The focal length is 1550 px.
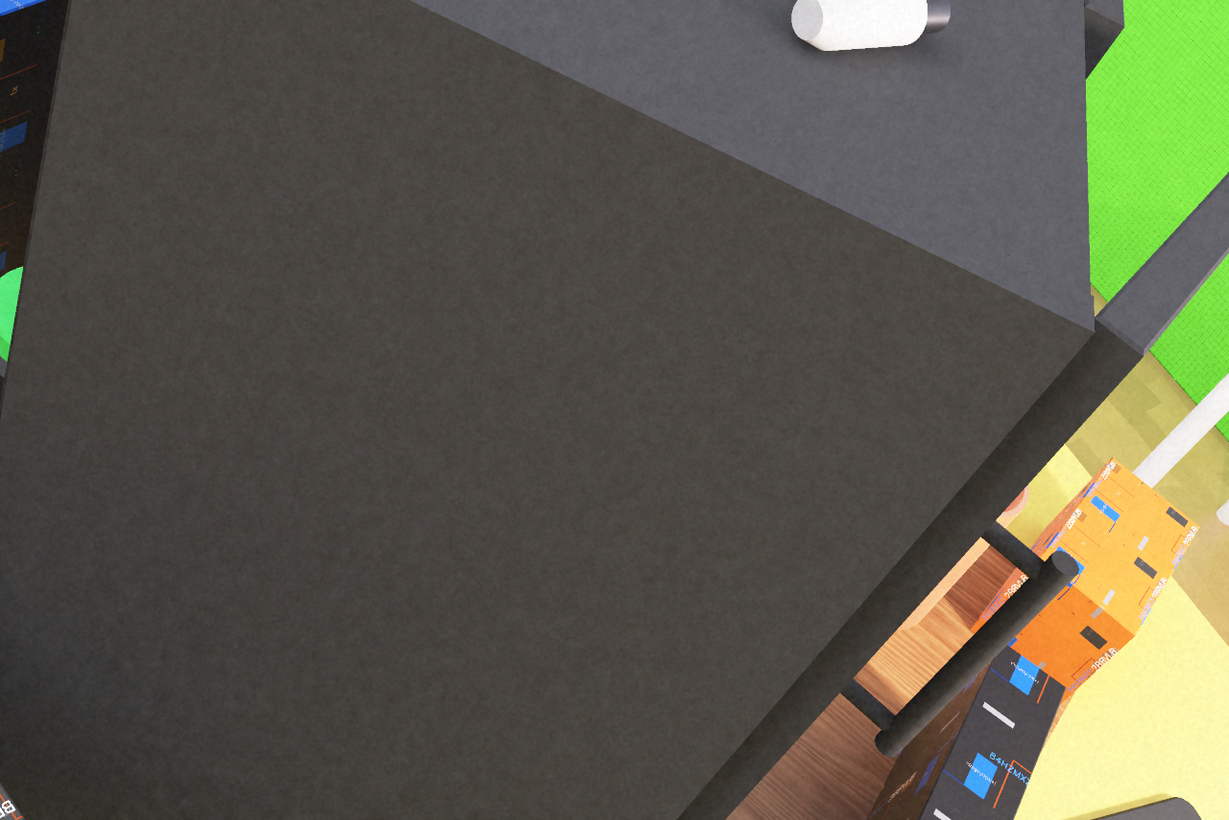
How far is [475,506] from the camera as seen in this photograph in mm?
428

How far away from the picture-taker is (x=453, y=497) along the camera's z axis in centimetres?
42.7

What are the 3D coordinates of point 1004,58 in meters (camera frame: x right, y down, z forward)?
(0.106, -0.096, 0.423)

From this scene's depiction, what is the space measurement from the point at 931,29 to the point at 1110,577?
0.545m

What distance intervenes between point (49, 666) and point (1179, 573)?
5.811ft

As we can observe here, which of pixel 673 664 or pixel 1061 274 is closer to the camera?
pixel 1061 274

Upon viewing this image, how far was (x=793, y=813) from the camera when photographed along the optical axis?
77.5cm

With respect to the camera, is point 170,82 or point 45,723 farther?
point 45,723

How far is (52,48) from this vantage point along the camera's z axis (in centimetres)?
67.2

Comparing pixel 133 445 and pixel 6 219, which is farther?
pixel 6 219

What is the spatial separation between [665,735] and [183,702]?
166 mm

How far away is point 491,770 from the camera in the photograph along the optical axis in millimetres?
508

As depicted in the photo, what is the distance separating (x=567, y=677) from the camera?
0.468 metres

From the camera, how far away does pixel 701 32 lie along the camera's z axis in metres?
0.369

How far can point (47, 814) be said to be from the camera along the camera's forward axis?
1.934 ft

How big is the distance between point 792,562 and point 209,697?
21.5 cm

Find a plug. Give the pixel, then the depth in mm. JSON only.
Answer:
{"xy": [867, 22], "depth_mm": 379}

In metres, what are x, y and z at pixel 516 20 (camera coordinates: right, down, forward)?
(-0.022, -0.085, 0.341)
